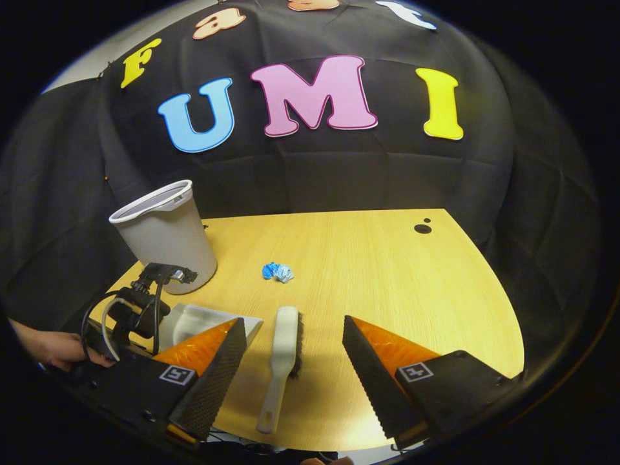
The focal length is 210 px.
far object the broom at pixel column 280, row 361 vs the point at column 319, row 215 = The point at column 319, row 215.
far object the point at column 122, row 201 vs the point at column 445, row 272 = The point at column 122, row 201.
far object the point at column 136, row 145 vs the point at column 216, row 372 = The point at column 136, row 145.
the point at column 136, row 145–the broom at pixel column 280, row 361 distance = 984 mm.
the point at column 334, row 112 z-depth = 493 mm.
distance from camera to the point at column 252, row 258 = 520 mm.
